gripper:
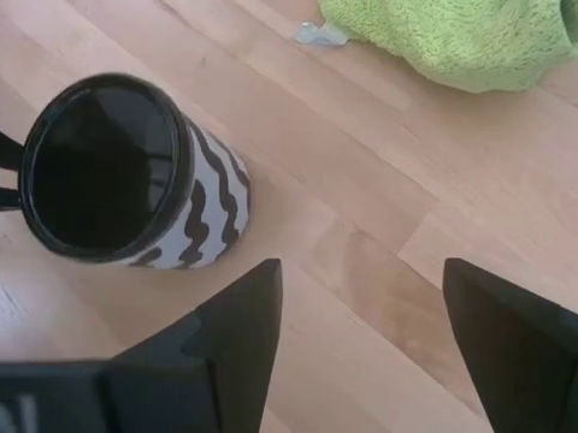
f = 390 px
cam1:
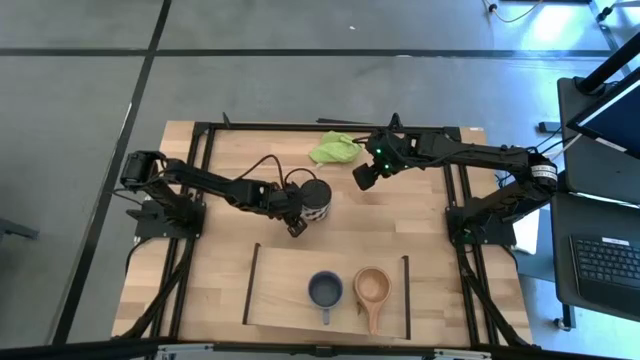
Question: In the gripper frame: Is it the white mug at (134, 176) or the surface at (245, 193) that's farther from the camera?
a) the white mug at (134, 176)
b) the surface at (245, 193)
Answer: b

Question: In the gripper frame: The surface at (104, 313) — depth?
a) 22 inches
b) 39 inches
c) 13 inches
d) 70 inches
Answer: c

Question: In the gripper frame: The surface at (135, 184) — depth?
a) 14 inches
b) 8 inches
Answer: b

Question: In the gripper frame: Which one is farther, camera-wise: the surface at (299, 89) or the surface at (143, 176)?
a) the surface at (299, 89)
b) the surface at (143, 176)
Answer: a

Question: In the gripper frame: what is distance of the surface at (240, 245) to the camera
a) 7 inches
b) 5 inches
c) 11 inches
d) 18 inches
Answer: c

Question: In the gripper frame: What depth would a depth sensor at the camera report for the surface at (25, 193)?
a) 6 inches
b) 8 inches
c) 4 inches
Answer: b

